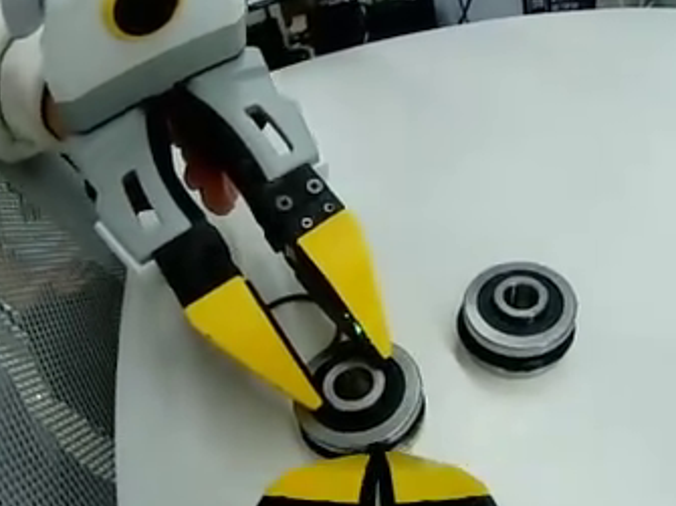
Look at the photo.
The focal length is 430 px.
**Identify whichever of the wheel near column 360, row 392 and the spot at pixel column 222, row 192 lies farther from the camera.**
The more distant is the spot at pixel column 222, row 192.

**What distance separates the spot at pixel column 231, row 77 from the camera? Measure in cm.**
14.6 centimeters.

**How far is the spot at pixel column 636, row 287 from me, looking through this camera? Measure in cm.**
That's 14.8 centimeters.

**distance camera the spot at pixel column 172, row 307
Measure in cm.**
Depth: 21.2 centimeters.

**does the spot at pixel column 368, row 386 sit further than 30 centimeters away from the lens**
No

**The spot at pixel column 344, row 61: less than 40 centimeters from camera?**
No

